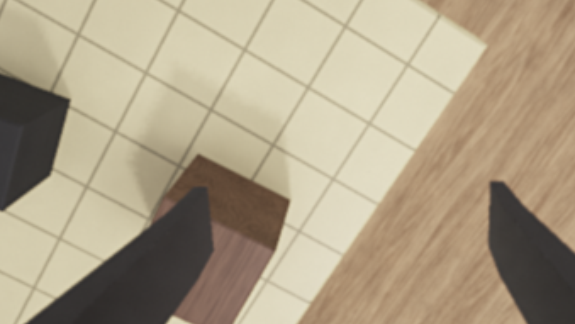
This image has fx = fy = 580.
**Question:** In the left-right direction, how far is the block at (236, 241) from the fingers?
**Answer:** Left by 6 cm

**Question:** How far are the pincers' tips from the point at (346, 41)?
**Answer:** 17 cm

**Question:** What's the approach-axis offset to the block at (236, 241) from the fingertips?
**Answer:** 11 cm

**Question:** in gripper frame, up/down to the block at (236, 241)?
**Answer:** Down by 7 cm

